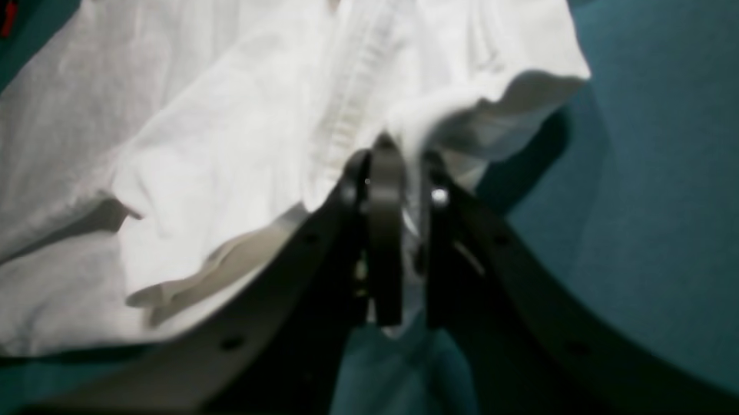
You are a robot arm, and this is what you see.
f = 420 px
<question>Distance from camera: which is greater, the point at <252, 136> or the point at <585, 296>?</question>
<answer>point at <252, 136></answer>
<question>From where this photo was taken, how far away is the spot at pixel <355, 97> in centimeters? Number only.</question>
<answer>13.0</answer>
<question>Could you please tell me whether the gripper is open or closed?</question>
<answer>Closed, pinching some fabric</answer>
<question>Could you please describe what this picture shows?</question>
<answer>A dark two-fingered gripper is pinching a crumpled white cloth that lies on a dark teal surface.</answer>
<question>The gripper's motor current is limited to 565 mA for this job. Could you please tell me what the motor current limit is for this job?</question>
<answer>The motor current limit is 565 mA.</answer>
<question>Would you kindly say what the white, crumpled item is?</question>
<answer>A piece of cloth, perhaps clothing</answer>
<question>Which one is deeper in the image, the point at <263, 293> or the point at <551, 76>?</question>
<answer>point at <551, 76></answer>
